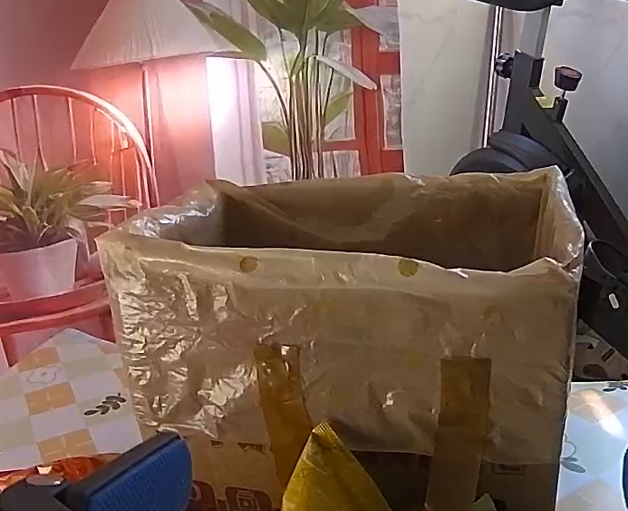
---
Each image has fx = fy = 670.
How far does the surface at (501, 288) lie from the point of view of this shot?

~13.3 in.

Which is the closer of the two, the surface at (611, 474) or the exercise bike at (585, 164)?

The surface at (611, 474).

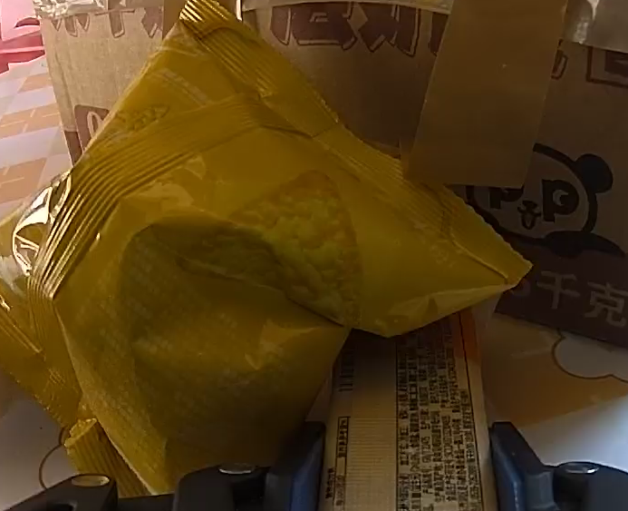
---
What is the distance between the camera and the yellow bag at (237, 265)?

~5.4 in.

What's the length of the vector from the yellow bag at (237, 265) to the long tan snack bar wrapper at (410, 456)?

~2.0 in.

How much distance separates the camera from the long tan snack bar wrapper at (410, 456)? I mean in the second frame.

~4.7 in.

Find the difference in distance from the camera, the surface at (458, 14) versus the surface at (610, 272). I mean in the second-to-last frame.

~25.3 in.

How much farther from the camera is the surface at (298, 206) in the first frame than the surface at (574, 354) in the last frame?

14.5 in.

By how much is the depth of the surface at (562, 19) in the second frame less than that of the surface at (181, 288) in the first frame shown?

10.0 in.

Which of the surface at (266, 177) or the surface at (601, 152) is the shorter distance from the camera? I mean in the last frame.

The surface at (266, 177).

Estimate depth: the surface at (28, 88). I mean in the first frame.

~37.1 in.

